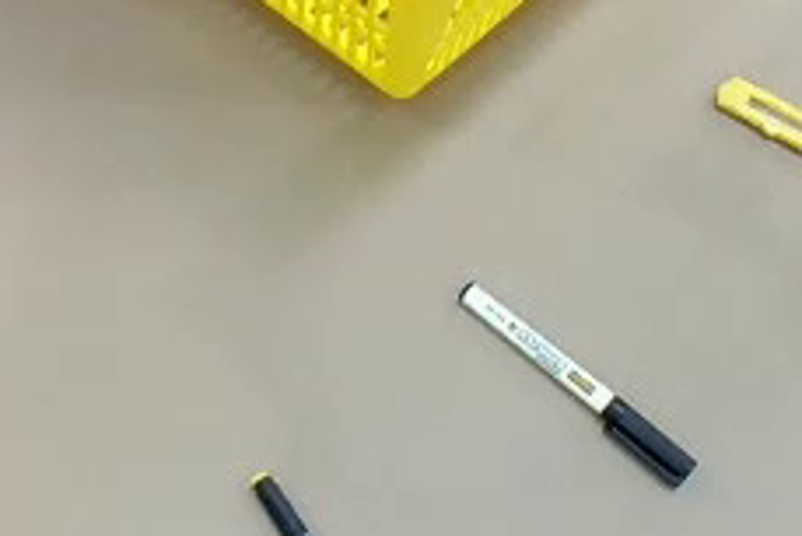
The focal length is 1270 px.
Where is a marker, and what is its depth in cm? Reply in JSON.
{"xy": [632, 429], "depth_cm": 57.3}
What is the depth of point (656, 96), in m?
0.671
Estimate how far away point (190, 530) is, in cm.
54.1
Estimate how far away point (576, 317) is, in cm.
60.7
